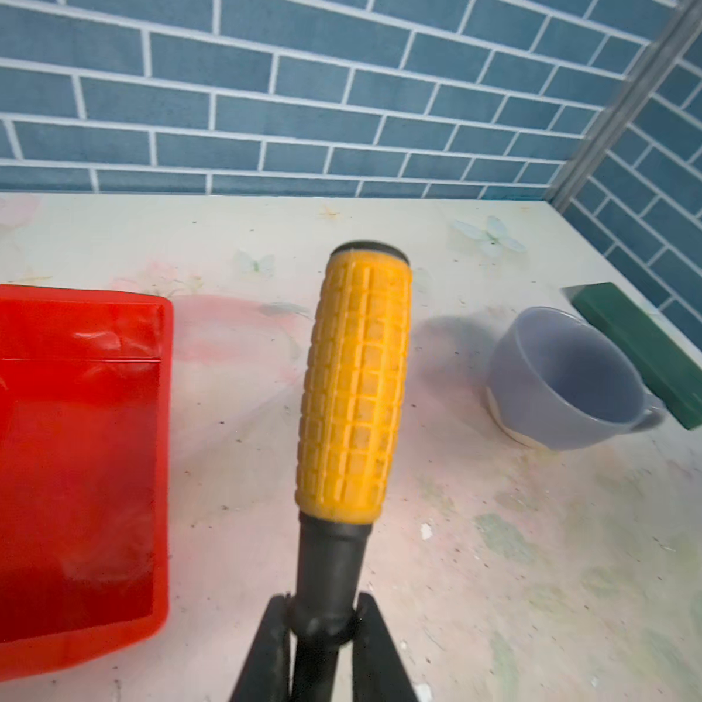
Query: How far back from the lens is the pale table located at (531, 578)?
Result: Maybe 29.5 centimeters.
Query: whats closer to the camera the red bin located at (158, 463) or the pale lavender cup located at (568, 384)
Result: The closer one is the red bin.
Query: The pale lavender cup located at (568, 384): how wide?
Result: 12.4 centimeters
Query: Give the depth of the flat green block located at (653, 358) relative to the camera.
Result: Estimated at 47.2 centimeters.
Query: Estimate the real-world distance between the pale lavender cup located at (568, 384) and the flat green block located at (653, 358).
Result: Around 19.3 centimeters.
